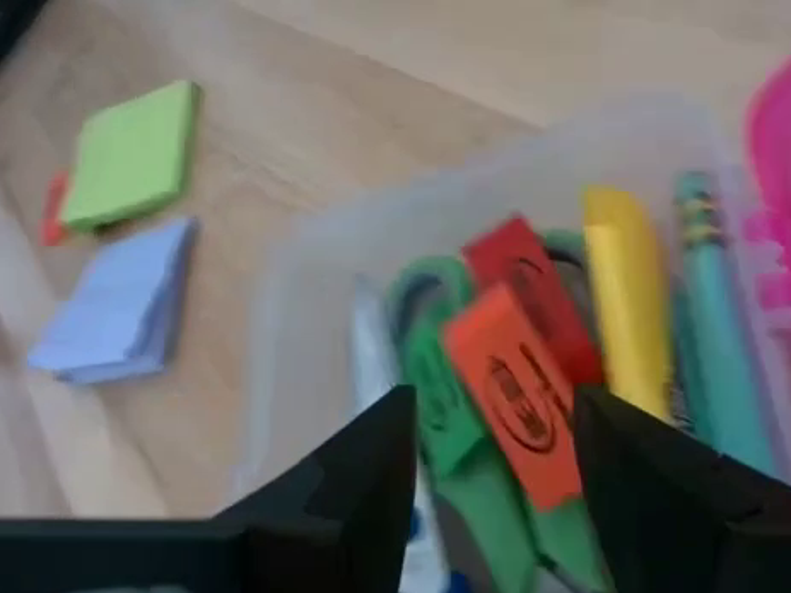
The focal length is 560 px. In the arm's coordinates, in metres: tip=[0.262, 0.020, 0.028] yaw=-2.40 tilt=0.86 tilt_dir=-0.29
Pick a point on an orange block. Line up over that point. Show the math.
Orange block: pixel (515, 397)
Where the gripper would land: (534, 419)
Gap right in the image ≈ -0.004 m
Gap up in the image ≈ 0.005 m
Image right, in the arm's axes = (cos(yaw), sin(yaw)) = (cos(-2.40), sin(-2.40)) = (-0.737, -0.675)
Image up, in the arm's axes = (-sin(yaw), cos(yaw)) = (0.675, -0.737)
Move = gap right * image right + gap up * image up = -0.004 * (-0.737, -0.675) + 0.005 * (0.675, -0.737) = (0.006, -0.001) m
Goal = tip + move = (0.262, 0.020) + (0.006, -0.001) = (0.268, 0.019) m
Length of the move = sqrt(0.006^2 + (-0.001)^2) = 0.006 m
Lined up to begin with (within 0.02 m)? 0.006 < 0.02, so yes
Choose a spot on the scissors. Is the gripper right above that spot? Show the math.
Scissors: pixel (455, 282)
Where the gripper would land: (534, 419)
Gap right in the image ≈ -0.026 m
Gap up in the image ≈ 0.043 m
Image right, in the arm's axes = (cos(yaw), sin(yaw)) = (cos(-2.40), sin(-2.40)) = (-0.737, -0.675)
Image up, in the arm's axes = (-sin(yaw), cos(yaw)) = (0.675, -0.737)
Move = gap right * image right + gap up * image up = -0.026 * (-0.737, -0.675) + 0.043 * (0.675, -0.737) = (0.048, -0.014) m
Goal = tip + move = (0.262, 0.020) + (0.048, -0.014) = (0.310, 0.006) m
Length of the move = sqrt(0.048^2 + (-0.014)^2) = 0.050 m
Lined up (within 0.02 m)? 0.050 >= 0.02, so no
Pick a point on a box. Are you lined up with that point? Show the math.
Box: pixel (318, 272)
Where the gripper would land: (534, 419)
Gap right in the image ≈ -0.093 m
Gap up in the image ≈ 0.066 m
Image right, in the arm's axes = (cos(yaw), sin(yaw)) = (cos(-2.40), sin(-2.40)) = (-0.737, -0.675)
Image up, in the arm's axes = (-sin(yaw), cos(yaw)) = (0.675, -0.737)
Move = gap right * image right + gap up * image up = -0.093 * (-0.737, -0.675) + 0.066 * (0.675, -0.737) = (0.113, 0.014) m
Goal = tip + move = (0.262, 0.020) + (0.113, 0.014) = (0.375, 0.034) m
Length of the move = sqrt(0.113^2 + 0.014^2) = 0.114 m
Lined up (within 0.02 m)? 0.114 >= 0.02, so no
